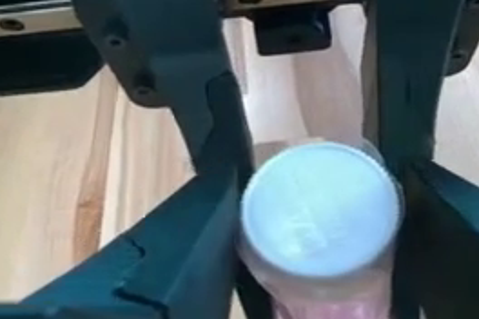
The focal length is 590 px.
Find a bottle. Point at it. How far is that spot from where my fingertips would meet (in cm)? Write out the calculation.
Where the fingertips would meet: pixel (330, 180), depth ≈ 10.9 cm
Bottle: pixel (323, 198), depth ≈ 9.6 cm
Ahead = object depth - fingertip depth = 9.6 - 10.9 = -1.3 cm
Right of the fingertips ≈ -0.2 cm
Down from the fingertips ≈ 0.1 cm
Straight-line distance = √(ahead² + right² + down²) = √((-1.3)² + (-0.2)² + 0.1²) = 1.3 cm
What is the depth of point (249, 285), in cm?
10.9
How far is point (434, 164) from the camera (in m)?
0.102
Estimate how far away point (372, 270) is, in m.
0.093
